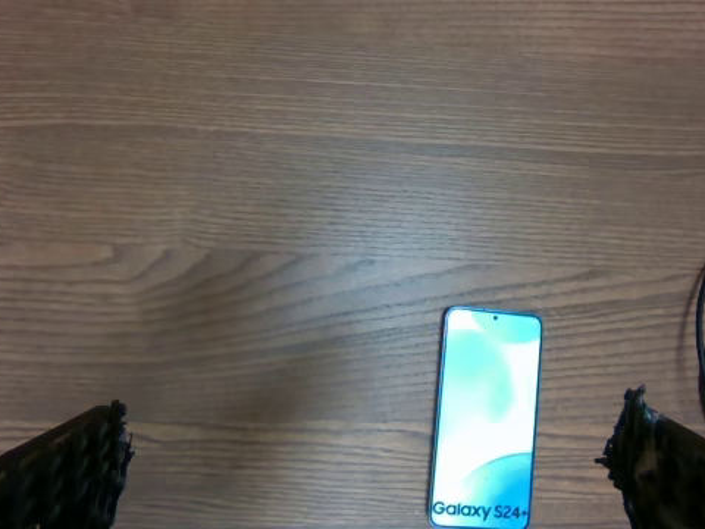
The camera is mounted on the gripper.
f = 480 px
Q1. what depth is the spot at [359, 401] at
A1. 13.6 in

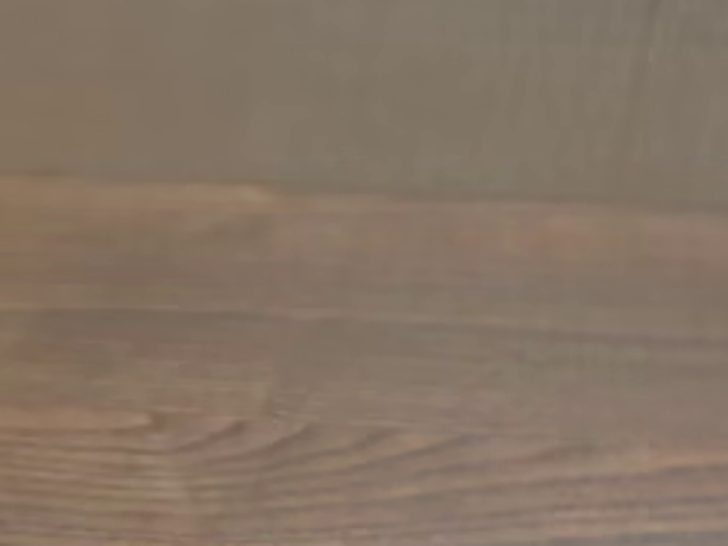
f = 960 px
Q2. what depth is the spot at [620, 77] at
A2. 23.4 in

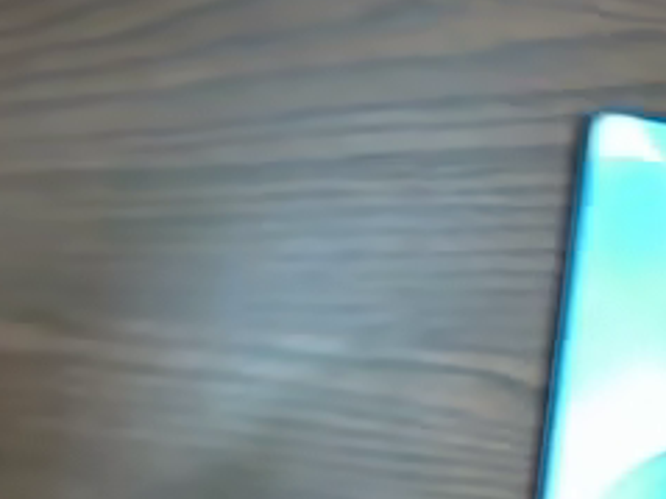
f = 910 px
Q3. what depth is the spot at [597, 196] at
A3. 12.2 in

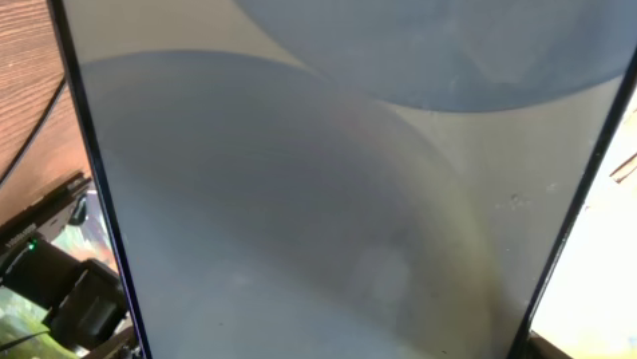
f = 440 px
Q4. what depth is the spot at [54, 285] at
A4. 17.2 in

